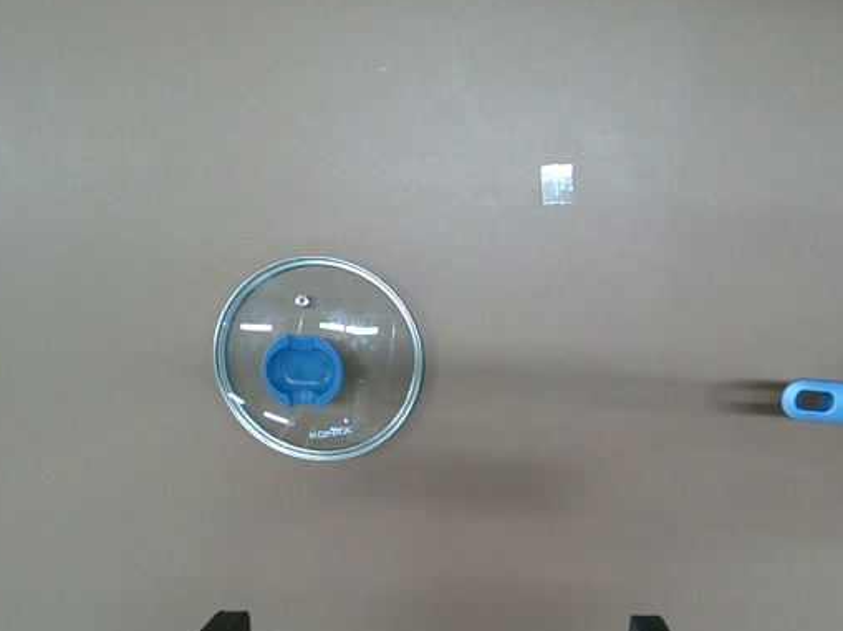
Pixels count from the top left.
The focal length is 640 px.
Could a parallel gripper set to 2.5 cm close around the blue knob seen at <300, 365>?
nope
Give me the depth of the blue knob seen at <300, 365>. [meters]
0.489 m
